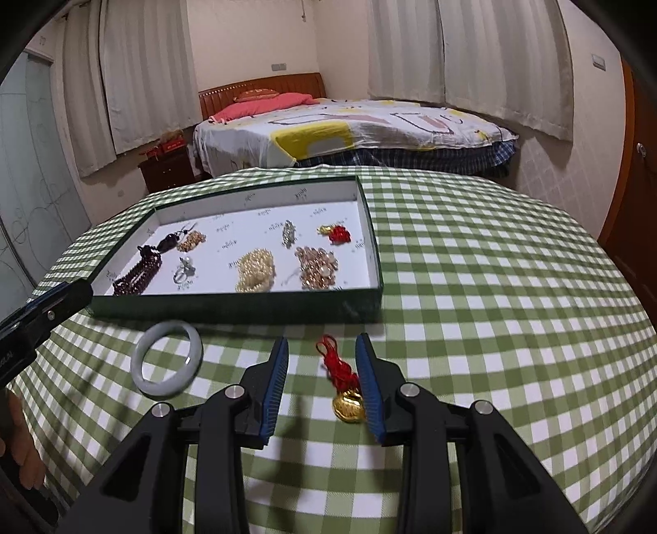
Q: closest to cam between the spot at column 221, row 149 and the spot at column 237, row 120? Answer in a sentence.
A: Comparing the spot at column 221, row 149 with the spot at column 237, row 120, the nearer to the camera is the spot at column 221, row 149.
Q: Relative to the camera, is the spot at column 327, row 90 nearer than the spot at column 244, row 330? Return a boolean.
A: false
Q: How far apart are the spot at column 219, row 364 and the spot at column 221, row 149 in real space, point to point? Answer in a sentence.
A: Measured point to point, the spot at column 219, row 364 and the spot at column 221, row 149 are 1084 mm apart.
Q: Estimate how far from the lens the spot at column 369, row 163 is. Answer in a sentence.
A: The camera sees the spot at column 369, row 163 at a depth of 644 mm.
